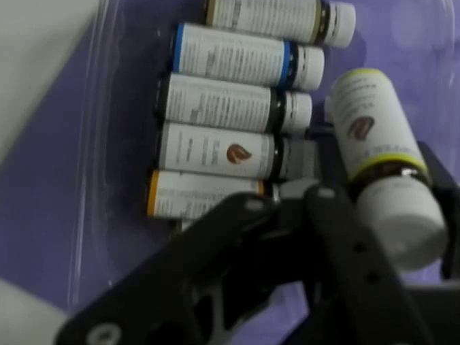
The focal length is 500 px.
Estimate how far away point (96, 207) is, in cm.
25.1
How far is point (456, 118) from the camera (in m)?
0.286
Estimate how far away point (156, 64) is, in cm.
25.0
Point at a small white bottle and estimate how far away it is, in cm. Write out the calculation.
Pixel: (276, 13)
Endpoints: (203, 0), (354, 27)
Apparent span = √((354 - 203)² + (27 - 0)²) = 153 px
Physical span ≈ 7.6 cm
Distance = focal length · physical span / apparent span = 500 · 7.6 / 153 = 24.8 cm
